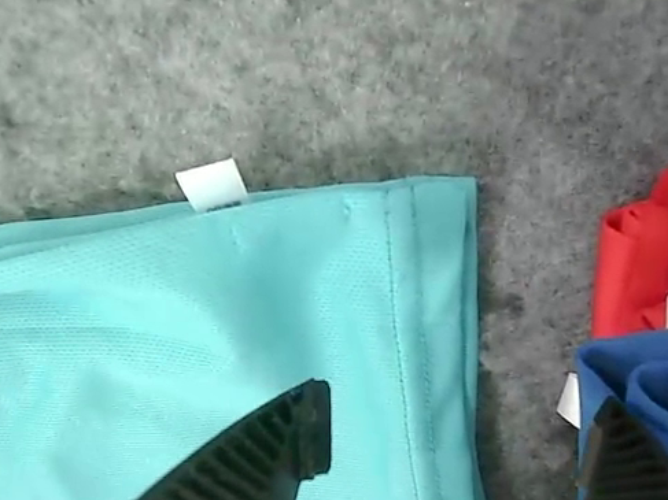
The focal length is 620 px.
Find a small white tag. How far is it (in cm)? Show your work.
Location: (210, 180)
Endpoints: (184, 194), (242, 178)
Size in the image = sqrt((242 - 184)^2 + (194 - 178)^2) = 60 px
Real size ≈ 1.6 cm
Distance from the camera = focal length * real size / size in the image = 620 * 1.6 / 60 = 16.5 cm
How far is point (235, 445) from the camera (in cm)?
10.6
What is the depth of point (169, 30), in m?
0.15
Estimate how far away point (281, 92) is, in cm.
15.7
